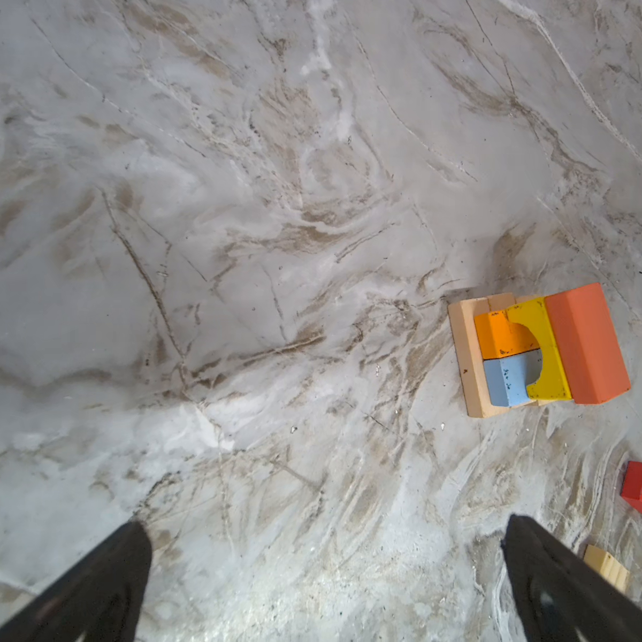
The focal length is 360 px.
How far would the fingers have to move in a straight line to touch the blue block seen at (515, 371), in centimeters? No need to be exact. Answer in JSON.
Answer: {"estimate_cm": 18}
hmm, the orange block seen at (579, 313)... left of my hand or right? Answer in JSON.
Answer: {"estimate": "right"}
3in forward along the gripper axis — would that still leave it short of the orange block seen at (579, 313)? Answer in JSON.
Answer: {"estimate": true}
